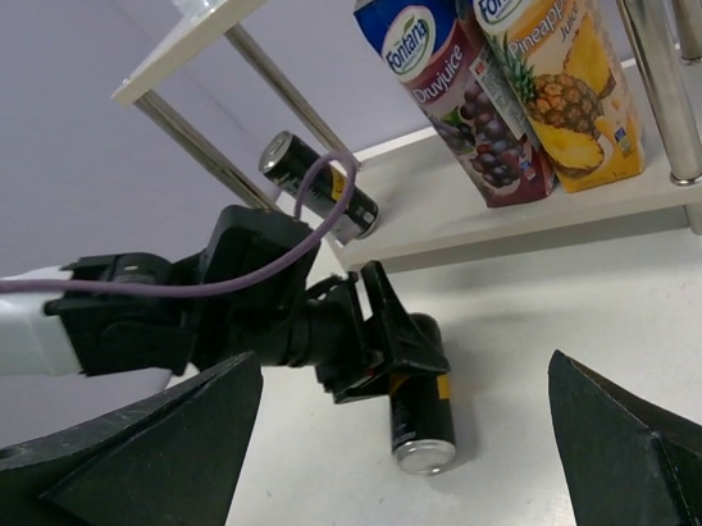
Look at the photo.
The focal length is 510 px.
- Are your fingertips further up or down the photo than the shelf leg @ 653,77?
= Down.
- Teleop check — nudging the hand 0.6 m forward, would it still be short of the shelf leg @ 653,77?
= No.
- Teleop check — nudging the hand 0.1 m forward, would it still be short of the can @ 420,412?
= Yes.
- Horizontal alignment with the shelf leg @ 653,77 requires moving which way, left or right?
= right
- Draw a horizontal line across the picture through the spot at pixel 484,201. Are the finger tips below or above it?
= Below.
